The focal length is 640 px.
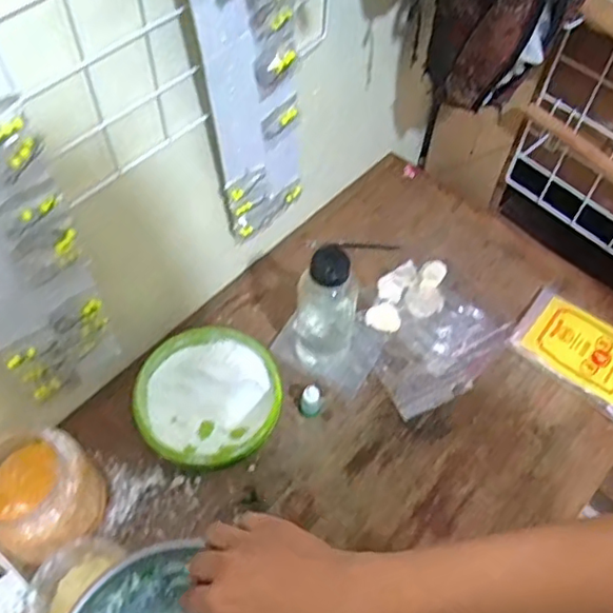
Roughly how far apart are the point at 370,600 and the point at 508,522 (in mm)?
367

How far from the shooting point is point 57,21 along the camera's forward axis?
1.413ft

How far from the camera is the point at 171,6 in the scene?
496mm

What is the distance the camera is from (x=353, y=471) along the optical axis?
72.5 centimetres

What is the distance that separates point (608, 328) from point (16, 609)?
738 millimetres

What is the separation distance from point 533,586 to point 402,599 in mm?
77

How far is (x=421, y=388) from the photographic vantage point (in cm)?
77.1

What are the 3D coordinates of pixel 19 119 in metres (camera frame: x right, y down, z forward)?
(-0.183, -0.119, 0.409)

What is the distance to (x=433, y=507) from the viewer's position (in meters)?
0.713

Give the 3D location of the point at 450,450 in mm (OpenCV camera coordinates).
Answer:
(165, 165, 735)

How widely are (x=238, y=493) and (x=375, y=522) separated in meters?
0.154

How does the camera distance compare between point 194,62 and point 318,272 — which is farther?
point 318,272

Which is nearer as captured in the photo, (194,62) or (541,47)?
(194,62)

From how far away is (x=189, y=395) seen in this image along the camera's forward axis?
28.97 inches

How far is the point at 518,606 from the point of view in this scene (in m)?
0.379

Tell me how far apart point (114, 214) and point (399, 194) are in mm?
469

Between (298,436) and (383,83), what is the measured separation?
466mm

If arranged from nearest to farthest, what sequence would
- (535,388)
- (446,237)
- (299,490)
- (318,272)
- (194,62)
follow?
(194,62), (318,272), (299,490), (535,388), (446,237)

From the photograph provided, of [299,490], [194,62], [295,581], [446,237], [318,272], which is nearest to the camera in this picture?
[295,581]

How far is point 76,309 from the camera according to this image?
0.577m

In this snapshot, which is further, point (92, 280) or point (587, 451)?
point (587, 451)

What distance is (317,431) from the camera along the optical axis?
0.746 meters

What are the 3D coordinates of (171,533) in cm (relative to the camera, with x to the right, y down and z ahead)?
(-14.2, 23.8, 67.3)
